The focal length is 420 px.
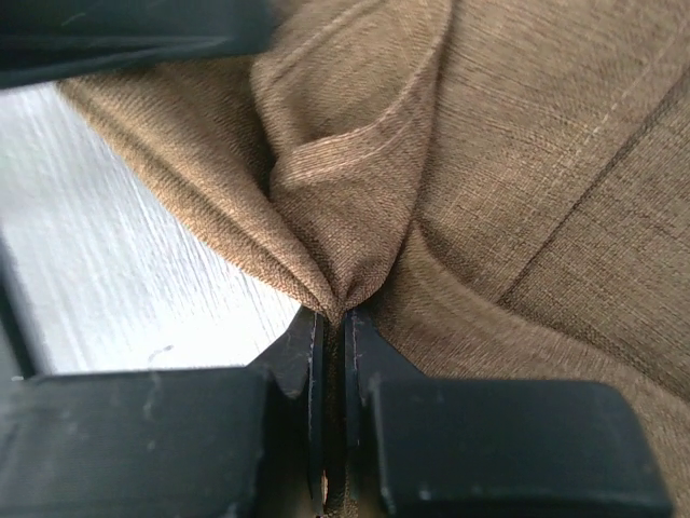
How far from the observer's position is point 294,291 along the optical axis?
11.7 cm

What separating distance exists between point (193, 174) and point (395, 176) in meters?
0.055

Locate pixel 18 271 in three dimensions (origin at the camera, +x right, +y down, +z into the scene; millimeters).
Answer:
(-199, 8, 254)

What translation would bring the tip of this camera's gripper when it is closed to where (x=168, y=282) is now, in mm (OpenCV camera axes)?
(-82, -7, 50)

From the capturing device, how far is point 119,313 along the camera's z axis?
0.219 m

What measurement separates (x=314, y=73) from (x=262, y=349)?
113mm

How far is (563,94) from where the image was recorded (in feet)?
0.391

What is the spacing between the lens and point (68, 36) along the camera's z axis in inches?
3.49

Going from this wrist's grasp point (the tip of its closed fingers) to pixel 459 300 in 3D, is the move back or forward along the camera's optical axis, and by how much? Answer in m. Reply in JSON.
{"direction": "back", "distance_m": 0.021}

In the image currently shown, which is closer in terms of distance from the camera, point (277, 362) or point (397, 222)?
point (277, 362)

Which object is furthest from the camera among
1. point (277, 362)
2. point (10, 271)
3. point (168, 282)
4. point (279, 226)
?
point (10, 271)

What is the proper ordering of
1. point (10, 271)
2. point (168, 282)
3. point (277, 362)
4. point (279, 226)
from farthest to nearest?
point (10, 271) → point (168, 282) → point (279, 226) → point (277, 362)

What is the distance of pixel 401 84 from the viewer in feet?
0.404

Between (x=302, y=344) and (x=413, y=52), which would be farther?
(x=413, y=52)

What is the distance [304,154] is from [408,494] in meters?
0.095

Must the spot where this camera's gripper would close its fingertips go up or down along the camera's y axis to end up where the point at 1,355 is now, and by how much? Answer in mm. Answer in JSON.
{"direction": "down", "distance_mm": 45}

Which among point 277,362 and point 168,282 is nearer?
point 277,362

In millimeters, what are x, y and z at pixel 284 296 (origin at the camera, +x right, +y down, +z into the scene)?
(-25, 15, 172)

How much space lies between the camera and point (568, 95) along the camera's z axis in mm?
119

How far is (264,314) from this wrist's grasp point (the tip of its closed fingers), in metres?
0.043

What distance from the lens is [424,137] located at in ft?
0.409

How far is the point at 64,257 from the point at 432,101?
0.216m

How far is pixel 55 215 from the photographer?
0.752 feet

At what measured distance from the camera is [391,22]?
121mm

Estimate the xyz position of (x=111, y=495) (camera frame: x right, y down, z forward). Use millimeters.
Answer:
(-16, 16, 29)

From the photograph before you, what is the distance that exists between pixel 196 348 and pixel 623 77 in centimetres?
19.2

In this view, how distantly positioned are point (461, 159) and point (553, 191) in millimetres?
29
